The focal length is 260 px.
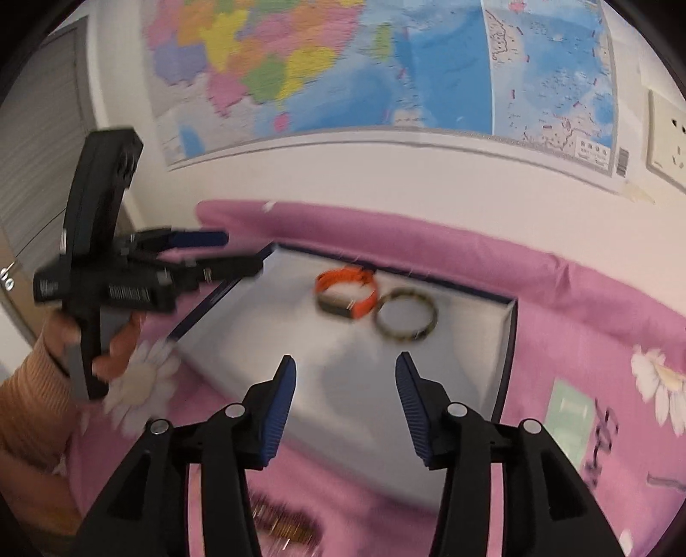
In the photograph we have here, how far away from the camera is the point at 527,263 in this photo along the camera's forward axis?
9.13 inches

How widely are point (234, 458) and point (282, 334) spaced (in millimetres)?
201

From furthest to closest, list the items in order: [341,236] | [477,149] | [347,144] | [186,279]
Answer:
1. [341,236]
2. [347,144]
3. [477,149]
4. [186,279]

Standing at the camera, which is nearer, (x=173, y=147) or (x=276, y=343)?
(x=276, y=343)

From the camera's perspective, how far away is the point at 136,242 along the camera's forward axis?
0.472 ft

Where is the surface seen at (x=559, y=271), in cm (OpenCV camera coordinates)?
(23.1, -2.7, 21.1)

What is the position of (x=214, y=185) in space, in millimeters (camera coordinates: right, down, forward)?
(-289, -246, 494)

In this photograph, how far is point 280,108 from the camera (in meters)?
0.292

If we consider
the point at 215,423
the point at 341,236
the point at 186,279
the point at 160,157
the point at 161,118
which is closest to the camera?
the point at 215,423

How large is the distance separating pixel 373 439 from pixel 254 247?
0.306 metres

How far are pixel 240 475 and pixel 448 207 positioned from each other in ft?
0.989

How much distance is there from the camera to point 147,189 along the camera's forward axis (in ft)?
2.504

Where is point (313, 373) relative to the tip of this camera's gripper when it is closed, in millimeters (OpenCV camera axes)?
(-28, 29, 86)

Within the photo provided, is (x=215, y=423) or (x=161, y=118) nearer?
(x=215, y=423)

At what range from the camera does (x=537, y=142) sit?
16.6cm

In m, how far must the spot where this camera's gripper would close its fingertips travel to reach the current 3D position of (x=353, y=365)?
0.090

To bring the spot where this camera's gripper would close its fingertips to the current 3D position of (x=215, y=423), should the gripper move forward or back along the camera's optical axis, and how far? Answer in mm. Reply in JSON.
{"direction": "back", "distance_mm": 64}

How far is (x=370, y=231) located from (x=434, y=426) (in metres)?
0.283

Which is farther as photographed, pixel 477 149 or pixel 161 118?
pixel 161 118

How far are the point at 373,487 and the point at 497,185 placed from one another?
11.45 inches

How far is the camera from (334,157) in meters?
0.309

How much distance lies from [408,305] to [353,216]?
0.152 m

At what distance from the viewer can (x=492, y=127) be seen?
0.185m

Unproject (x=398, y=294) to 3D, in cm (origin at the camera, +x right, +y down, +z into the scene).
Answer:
(5.4, -0.1, 26.1)

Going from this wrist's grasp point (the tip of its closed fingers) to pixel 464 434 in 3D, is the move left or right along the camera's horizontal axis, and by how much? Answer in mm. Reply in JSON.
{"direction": "right", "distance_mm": 33}

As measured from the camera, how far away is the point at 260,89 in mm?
280

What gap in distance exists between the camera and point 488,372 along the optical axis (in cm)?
18.7
